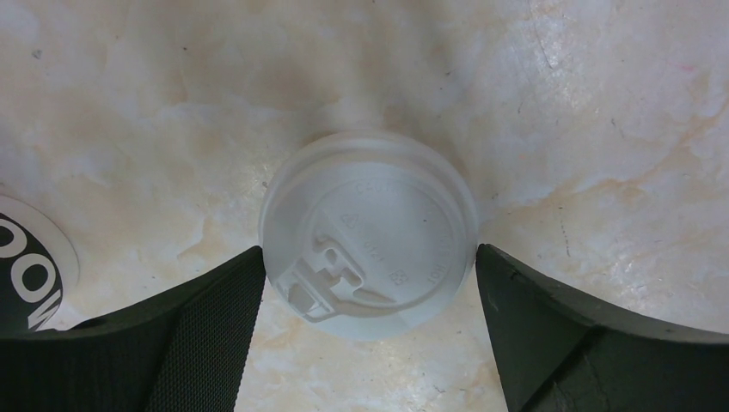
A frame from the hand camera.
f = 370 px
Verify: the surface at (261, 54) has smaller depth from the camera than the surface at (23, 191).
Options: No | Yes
Yes
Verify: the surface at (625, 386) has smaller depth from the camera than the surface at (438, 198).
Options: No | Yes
Yes
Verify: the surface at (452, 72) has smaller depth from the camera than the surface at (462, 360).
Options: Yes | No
Yes
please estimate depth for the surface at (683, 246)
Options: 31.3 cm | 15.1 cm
15.1 cm
